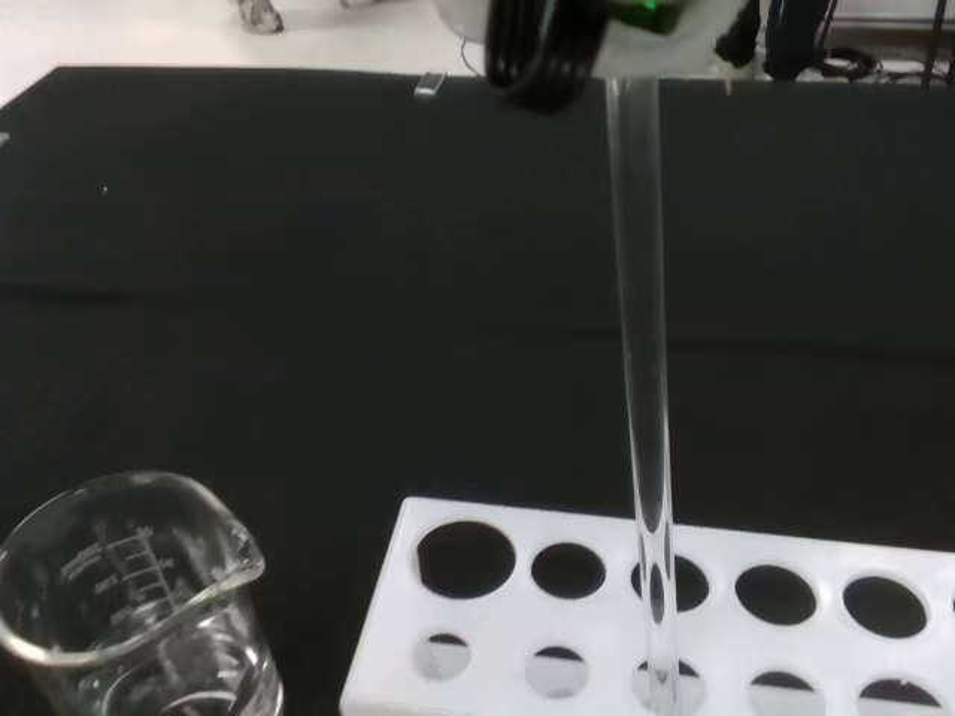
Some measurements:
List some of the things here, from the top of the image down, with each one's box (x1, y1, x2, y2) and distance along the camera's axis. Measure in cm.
clear glass beaker: [0, 473, 282, 716], 30.8 cm
white test tube rack: [340, 498, 955, 716], 24.1 cm

